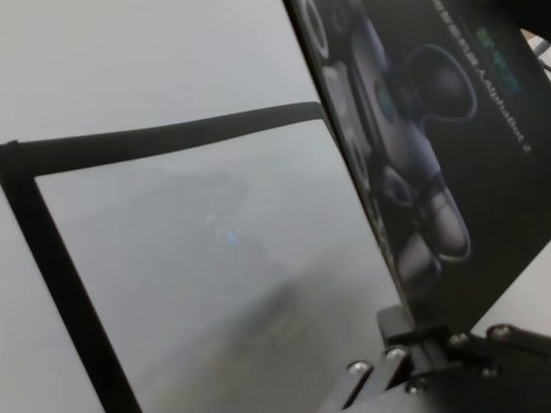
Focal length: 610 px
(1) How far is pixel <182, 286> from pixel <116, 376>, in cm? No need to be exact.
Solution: 6
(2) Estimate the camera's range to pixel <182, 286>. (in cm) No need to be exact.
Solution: 31
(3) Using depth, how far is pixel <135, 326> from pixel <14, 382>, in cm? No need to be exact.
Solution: 6
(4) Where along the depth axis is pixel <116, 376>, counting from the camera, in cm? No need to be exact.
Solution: 27
